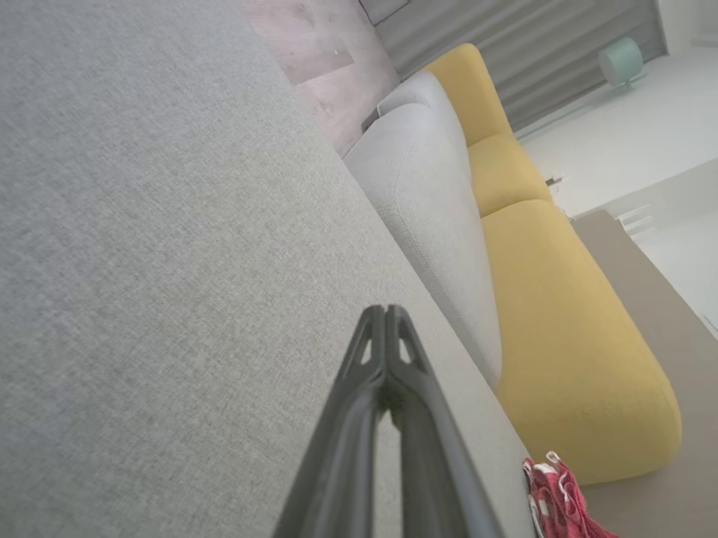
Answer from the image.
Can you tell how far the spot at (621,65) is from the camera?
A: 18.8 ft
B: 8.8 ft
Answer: B: 8.8 ft
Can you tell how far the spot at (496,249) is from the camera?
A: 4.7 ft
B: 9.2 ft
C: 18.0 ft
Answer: A: 4.7 ft
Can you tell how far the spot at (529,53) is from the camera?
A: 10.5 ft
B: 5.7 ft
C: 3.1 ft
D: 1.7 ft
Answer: A: 10.5 ft
